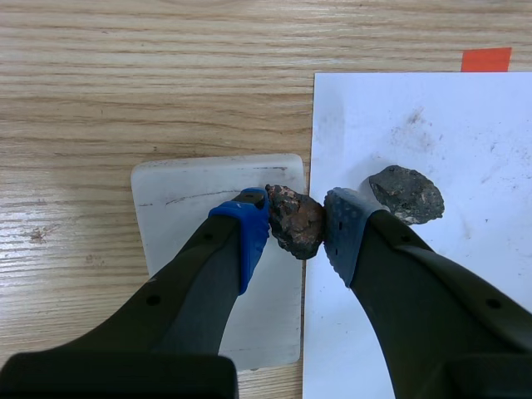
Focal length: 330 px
Query: Turn this photo 90° to the right: does the stones end up below or above the brownish mineral?
Result: below
Query: Someone sharing the camera's viewpoint is told to glance toward the stones. With 12 o'clock straight ahead, should they glance nearer 9 o'clock or 3 o'clock?
Result: 3 o'clock
